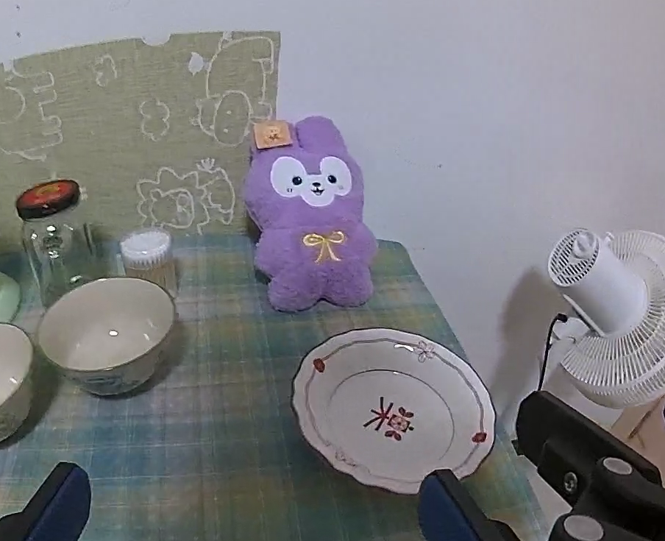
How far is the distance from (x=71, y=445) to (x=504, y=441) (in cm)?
38.5

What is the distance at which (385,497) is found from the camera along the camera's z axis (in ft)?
1.035

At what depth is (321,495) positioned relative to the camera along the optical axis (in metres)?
0.311

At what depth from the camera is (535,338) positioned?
34.47 inches

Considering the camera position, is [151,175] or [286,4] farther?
[151,175]

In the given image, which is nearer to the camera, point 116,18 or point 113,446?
point 113,446

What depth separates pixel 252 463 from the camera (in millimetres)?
327

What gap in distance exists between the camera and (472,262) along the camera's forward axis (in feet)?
2.370

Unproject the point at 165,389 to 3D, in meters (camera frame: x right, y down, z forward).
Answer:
(-0.150, 0.106, 0.379)

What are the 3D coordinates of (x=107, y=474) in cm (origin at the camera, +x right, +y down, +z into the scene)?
(-17.3, 15.7, 29.5)

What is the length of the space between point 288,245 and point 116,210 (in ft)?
0.809

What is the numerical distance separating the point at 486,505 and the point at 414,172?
433 millimetres

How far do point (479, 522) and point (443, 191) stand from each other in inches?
23.37

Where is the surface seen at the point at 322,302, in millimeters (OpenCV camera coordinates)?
(-11, 36, 508)

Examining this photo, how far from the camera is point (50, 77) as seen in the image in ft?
1.378

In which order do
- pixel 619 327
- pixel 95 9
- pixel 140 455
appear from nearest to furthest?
pixel 140 455
pixel 95 9
pixel 619 327

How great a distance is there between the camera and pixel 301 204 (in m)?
0.472

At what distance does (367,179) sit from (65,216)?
37.8 cm

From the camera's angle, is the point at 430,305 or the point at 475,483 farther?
the point at 430,305

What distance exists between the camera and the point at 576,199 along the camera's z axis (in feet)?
2.287

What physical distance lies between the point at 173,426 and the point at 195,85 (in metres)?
0.377

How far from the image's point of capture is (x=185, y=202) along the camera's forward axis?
558 mm

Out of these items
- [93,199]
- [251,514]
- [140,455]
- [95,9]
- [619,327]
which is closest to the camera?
[251,514]
